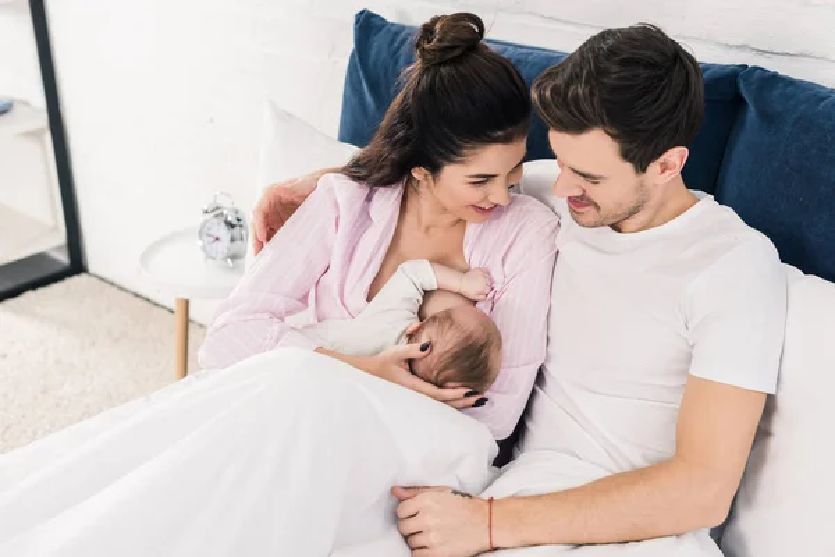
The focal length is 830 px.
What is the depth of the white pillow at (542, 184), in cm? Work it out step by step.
Edges: (555, 159), (555, 212)
Real size ≈ 9.2 cm
Apparent size = 212 - 159 = 53 px
Depth = focal length × real size / apparent size = 830 × 9.2 / 53 = 144.1 cm
